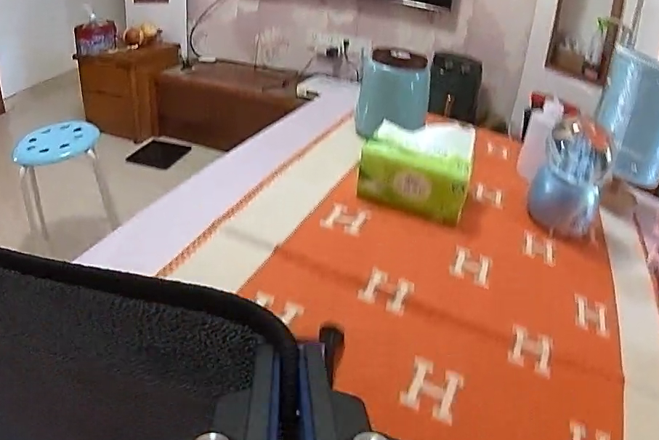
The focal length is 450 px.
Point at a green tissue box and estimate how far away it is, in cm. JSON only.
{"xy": [415, 171], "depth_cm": 50.3}
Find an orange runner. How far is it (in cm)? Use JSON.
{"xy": [488, 342], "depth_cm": 36.9}
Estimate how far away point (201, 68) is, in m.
2.33
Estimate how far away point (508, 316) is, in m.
0.40
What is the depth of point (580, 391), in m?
0.32
